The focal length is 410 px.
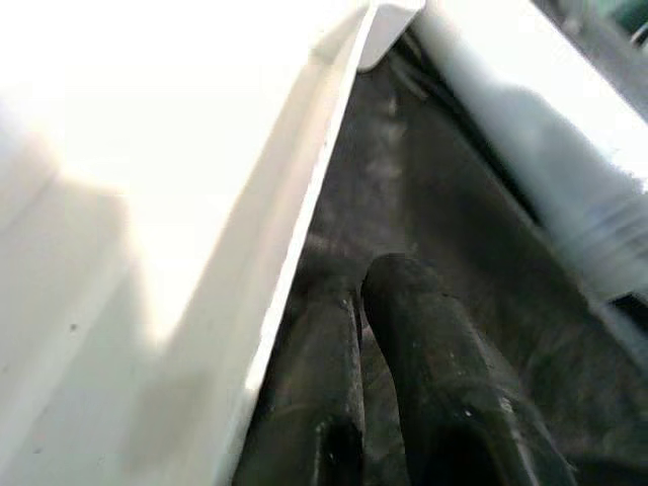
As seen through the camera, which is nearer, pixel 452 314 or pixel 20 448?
pixel 452 314

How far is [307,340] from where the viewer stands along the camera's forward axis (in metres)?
0.068

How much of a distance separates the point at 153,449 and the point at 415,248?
103 millimetres

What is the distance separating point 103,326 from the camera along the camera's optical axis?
0.387 feet

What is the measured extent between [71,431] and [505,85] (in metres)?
0.226

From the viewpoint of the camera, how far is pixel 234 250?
0.448 ft

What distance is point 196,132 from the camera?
15.8 centimetres

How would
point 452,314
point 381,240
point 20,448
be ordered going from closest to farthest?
point 452,314
point 20,448
point 381,240

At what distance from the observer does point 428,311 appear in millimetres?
69

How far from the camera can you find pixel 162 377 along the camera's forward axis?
11.4 centimetres

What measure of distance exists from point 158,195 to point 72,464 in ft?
0.267

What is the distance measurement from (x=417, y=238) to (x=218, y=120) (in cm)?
9.2

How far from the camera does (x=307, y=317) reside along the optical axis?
0.247ft

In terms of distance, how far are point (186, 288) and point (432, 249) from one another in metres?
0.088

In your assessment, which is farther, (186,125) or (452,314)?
(186,125)

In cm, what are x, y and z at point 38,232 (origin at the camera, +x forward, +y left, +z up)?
(12.3, 8.8, 0.3)

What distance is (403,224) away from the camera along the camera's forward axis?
158 mm

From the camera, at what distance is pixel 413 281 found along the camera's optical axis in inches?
3.10

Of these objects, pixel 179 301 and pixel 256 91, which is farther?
pixel 256 91

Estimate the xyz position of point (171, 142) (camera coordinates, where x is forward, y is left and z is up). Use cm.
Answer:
(15.2, 5.8, 3.7)

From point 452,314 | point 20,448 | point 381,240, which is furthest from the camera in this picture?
point 381,240

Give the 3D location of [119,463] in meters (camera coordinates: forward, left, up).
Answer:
(0.101, 0.052, -0.055)
